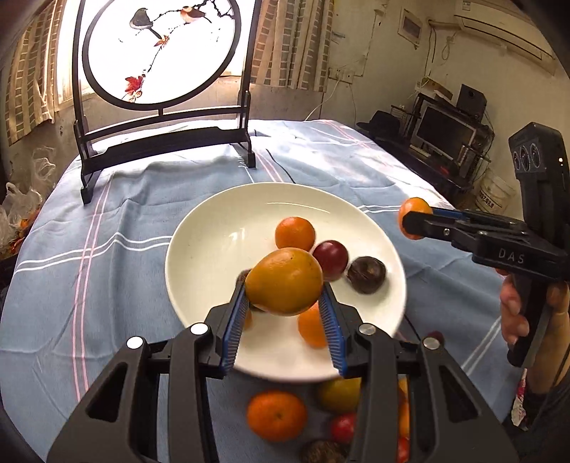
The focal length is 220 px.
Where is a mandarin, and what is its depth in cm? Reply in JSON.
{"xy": [277, 414], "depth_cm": 11.1}
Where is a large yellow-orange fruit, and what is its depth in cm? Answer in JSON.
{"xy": [284, 281], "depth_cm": 10.0}
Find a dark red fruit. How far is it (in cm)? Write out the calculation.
Location: (331, 256)
Endpoints: (324, 241), (341, 276)
Size in the image = √((341 - 324)² + (276 - 241)²) = 39 px
Actual size ≈ 4.2 cm
Distance = focal length × actual size / size in the image = 220 × 4.2 / 39 = 23.7 cm
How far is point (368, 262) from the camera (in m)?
0.229
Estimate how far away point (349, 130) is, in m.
0.696
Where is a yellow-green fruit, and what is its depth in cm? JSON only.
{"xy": [338, 393], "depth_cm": 12.7}
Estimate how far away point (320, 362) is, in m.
0.160
